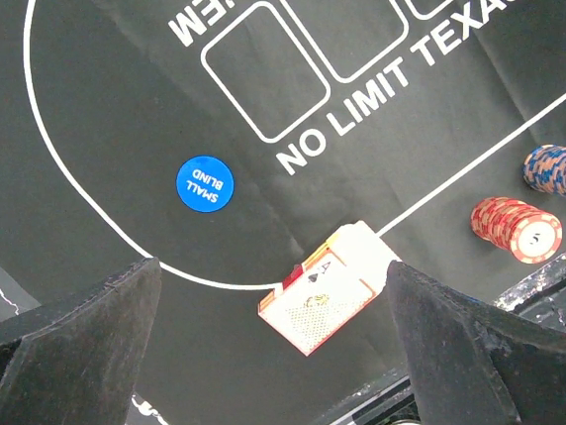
[request] how about the point at 255,18, is it farther than 6 inches from the camera
[reply] Yes
[request] Taking depth into account, what's the distance between the point at 561,44 and the point at 63,128 (inches)?
[reply] 16.6 inches
[request] Please report the distance between the lens and the point at 534,308. Measure in inches.
[reply] 15.6 inches
[request] Can you tell how far the point at 155,366 is from the camera (inches)?
[reply] 15.2 inches
[request] camera to the point at 561,44 distance pls
Measure in inches.
[reply] 12.8 inches
[request] which is deeper the point at 450,224 or the point at 334,23
[reply] The point at 450,224
[request] Range to the point at 63,128 (inches)?
[reply] 12.7 inches
